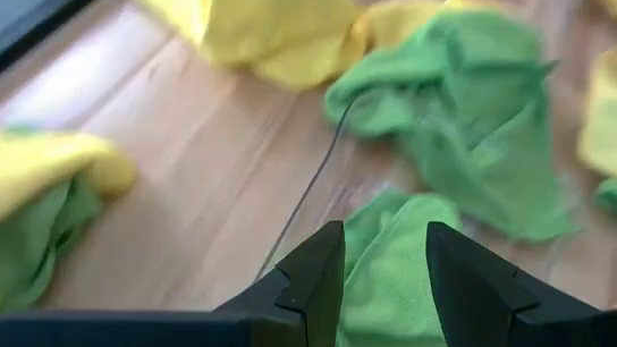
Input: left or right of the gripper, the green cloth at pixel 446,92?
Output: right
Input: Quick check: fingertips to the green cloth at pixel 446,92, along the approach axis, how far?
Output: 26.1 cm
